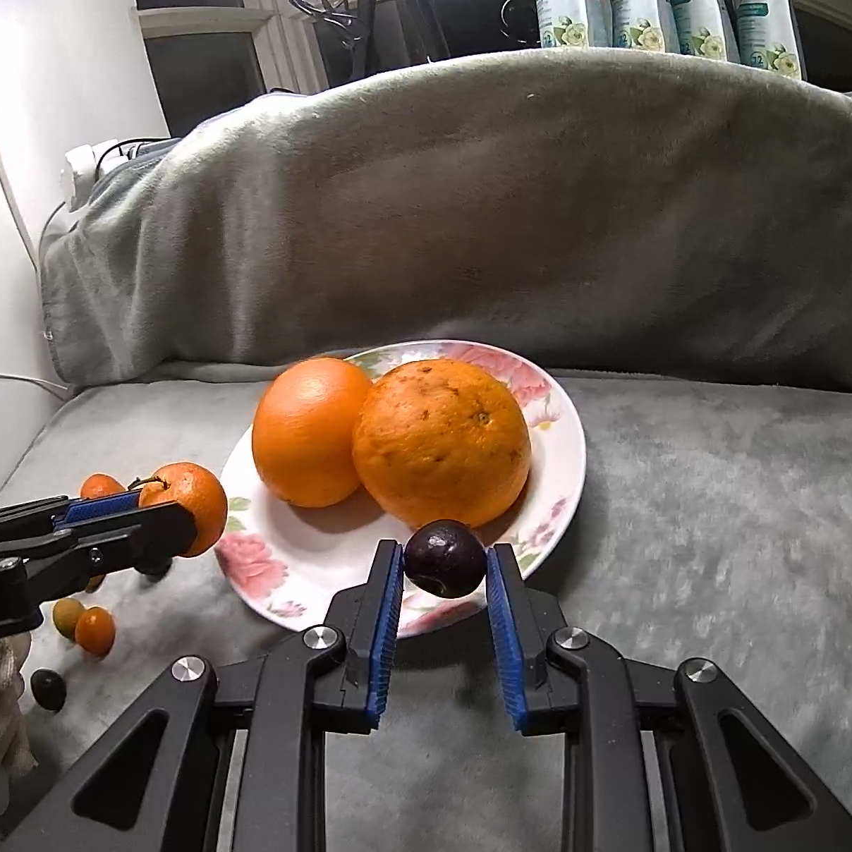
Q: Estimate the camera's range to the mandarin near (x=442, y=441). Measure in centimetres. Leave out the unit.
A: 15.2
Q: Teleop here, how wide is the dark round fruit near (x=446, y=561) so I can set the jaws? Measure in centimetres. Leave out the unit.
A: 2.3
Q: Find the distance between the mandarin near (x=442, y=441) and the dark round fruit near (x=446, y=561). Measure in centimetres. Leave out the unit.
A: 4.9
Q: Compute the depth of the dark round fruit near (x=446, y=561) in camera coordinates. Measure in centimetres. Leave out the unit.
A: 11.6
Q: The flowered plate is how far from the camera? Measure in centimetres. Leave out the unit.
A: 18.4
